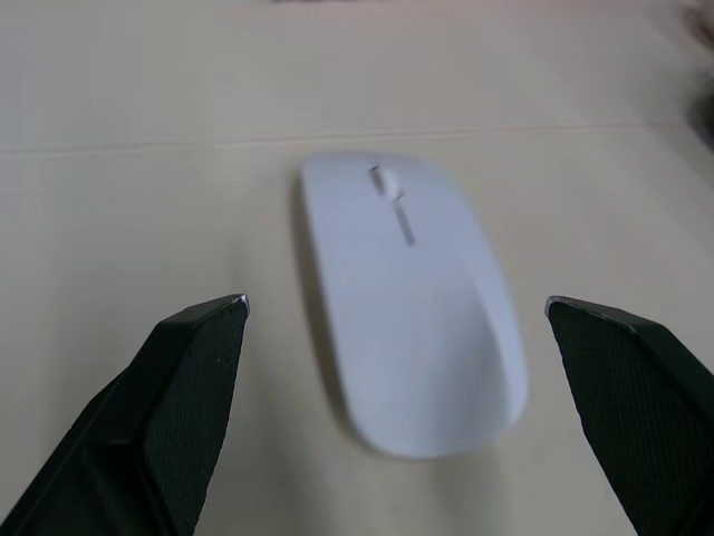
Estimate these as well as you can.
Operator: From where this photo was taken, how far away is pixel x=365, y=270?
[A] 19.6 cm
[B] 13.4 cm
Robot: B
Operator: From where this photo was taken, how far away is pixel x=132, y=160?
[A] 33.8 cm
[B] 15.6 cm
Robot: B
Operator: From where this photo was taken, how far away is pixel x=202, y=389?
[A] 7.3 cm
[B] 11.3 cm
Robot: A
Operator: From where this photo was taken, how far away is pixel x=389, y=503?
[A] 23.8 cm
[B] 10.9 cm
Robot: B
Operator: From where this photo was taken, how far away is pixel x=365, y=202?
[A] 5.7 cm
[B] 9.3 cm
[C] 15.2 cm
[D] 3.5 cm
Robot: C
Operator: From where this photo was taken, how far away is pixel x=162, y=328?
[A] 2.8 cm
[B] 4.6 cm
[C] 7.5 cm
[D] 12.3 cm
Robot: C
